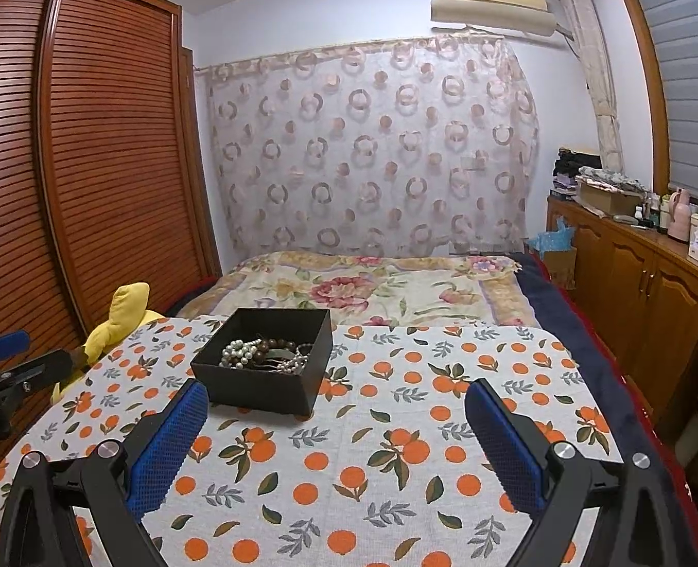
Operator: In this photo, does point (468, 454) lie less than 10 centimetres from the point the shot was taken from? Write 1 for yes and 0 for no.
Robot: 0
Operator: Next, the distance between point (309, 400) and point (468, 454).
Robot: Roughly 16 centimetres
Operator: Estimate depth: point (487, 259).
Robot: Roughly 142 centimetres
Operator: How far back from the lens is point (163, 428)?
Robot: Roughly 7 centimetres
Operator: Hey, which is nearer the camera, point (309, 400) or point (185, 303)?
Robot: Point (309, 400)
